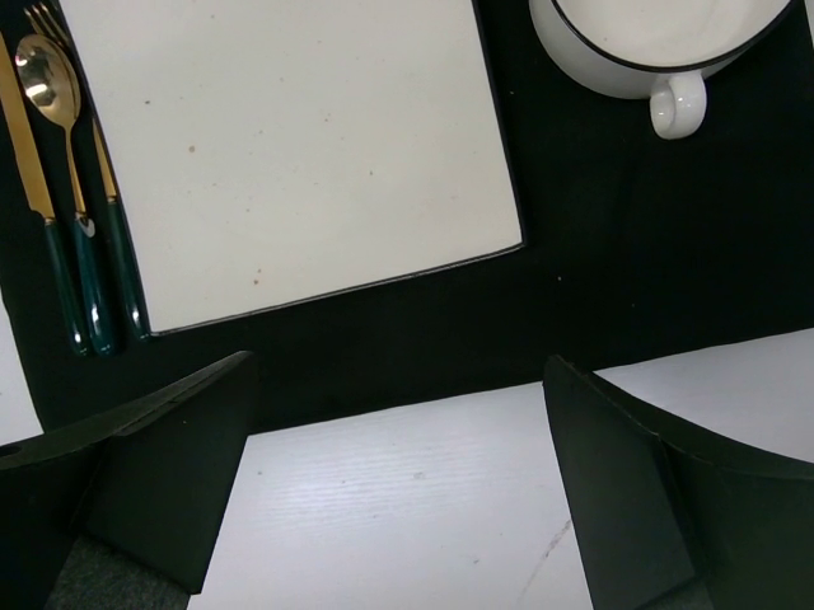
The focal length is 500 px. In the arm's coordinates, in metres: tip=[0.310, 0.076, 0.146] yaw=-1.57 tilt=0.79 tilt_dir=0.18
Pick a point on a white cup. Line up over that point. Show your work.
White cup: at (631, 50)
Where the gripper would land: (449, 316)
Offset right in the picture ≈ 0.086 m
Offset up in the picture ≈ 0.130 m
Picture right, in the arm's axes = (cos(yaw), sin(yaw)) = (cos(-1.57), sin(-1.57)) = (0.001, -1.000)
Picture up, in the arm's axes = (-sin(yaw), cos(yaw)) = (1.000, 0.001)
Move = offset right × picture right + offset up × picture up = 0.086 × (0.001, -1.000) + 0.130 × (1.000, 0.001) = (0.130, -0.086) m
Target = tip + move = (0.310, 0.076) + (0.130, -0.086) = (0.440, -0.010) m
Distance to move = √(0.130² + (-0.086)²) = 0.156 m
Lined up before moving (within 0.02 m)? 0.156 ≥ 0.02, so no
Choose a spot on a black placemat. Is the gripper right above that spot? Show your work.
Black placemat: at (670, 247)
Where the gripper would land: (449, 316)
Offset right in the picture ≈ 0.110 m
Offset up in the picture ≈ 0.037 m
Picture right, in the arm's axes = (cos(yaw), sin(yaw)) = (cos(-1.57), sin(-1.57)) = (0.001, -1.000)
Picture up, in the arm's axes = (-sin(yaw), cos(yaw)) = (1.000, 0.001)
Move = offset right × picture right + offset up × picture up = 0.110 × (0.001, -1.000) + 0.037 × (1.000, 0.001) = (0.037, -0.110) m
Target = tip + move = (0.310, 0.076) + (0.037, -0.110) = (0.347, -0.034) m
Distance to move = √(0.037² + (-0.110)²) = 0.116 m
Lined up (within 0.02 m)? 0.116 ≥ 0.02, so no
